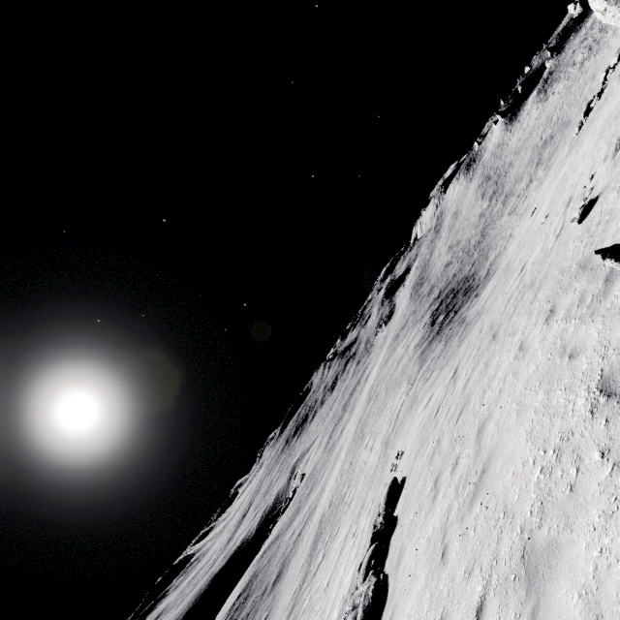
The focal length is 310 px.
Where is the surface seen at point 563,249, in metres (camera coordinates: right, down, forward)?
(7.02, -1.68, 8.59)

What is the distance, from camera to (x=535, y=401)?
5.26m

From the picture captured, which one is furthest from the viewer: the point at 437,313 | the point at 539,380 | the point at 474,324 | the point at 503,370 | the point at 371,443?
the point at 437,313

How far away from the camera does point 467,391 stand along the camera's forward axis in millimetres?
10219

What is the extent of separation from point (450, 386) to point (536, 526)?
10596 mm

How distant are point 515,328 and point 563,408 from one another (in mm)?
5163

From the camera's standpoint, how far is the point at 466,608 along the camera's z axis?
412cm

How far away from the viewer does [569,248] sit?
8.00 metres

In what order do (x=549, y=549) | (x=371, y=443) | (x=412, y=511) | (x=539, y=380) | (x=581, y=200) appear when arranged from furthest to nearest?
(x=371, y=443) → (x=581, y=200) → (x=412, y=511) → (x=539, y=380) → (x=549, y=549)

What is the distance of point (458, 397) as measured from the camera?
11.0 metres

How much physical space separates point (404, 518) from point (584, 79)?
198 ft

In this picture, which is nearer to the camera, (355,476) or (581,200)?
(581,200)

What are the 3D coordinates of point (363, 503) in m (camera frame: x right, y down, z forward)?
(4.07, 14.64, 23.48)

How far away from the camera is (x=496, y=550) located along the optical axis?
413cm

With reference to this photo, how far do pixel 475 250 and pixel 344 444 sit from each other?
4017 centimetres

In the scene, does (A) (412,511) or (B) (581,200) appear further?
(B) (581,200)

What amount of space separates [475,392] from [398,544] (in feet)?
16.0

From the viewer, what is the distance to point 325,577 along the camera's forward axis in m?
24.1

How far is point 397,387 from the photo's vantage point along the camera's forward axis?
32094mm

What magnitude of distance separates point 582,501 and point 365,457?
30.1 meters

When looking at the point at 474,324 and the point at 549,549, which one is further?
the point at 474,324

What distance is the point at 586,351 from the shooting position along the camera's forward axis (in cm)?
443

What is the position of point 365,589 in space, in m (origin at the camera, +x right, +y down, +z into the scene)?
(1.55, 7.75, 8.60)
